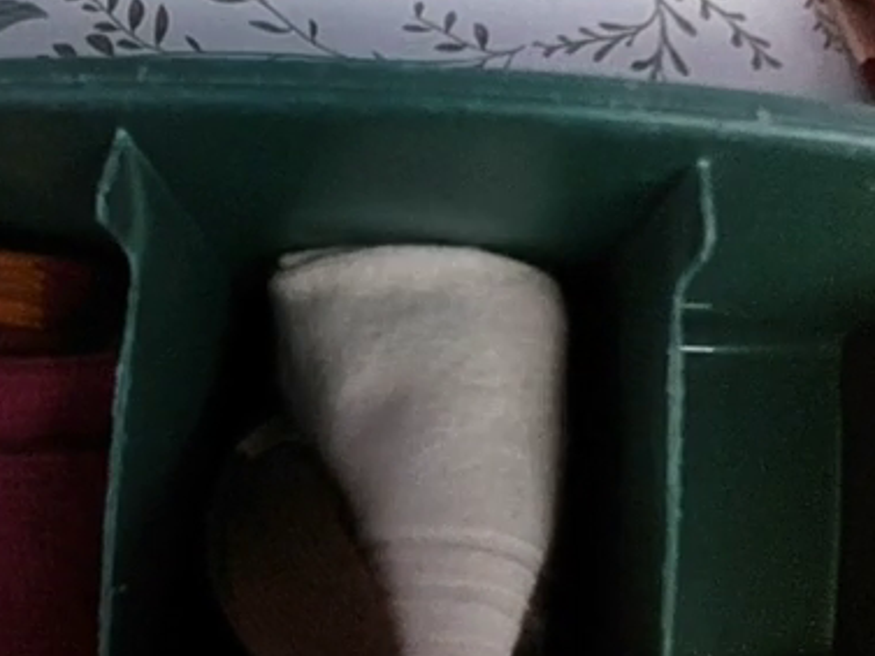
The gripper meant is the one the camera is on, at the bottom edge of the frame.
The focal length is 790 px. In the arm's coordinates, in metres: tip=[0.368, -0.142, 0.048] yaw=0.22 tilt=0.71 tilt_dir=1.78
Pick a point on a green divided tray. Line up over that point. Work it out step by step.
Green divided tray: pixel (850, 585)
Spot straight below the gripper: (409, 597)
Gap right in the image ≈ 0.085 m
Gap up in the image ≈ -0.003 m
Image right, in the arm's axes = (cos(yaw), sin(yaw)) = (cos(0.22), sin(0.22)) = (0.976, 0.218)
Image up, in the arm's axes = (-sin(yaw), cos(yaw)) = (-0.218, 0.976)
Move = gap right × image right + gap up × image up = 0.085 × (0.976, 0.218) + (-0.003) × (-0.218, 0.976) = (0.084, 0.016) m
Target = tip + move = (0.368, -0.142) + (0.084, 0.016) = (0.452, -0.126) m
Distance to move = √(0.084² + 0.016²) = 0.086 m
Lined up before the move (within 0.02 m)? 0.086 ≥ 0.02, so no
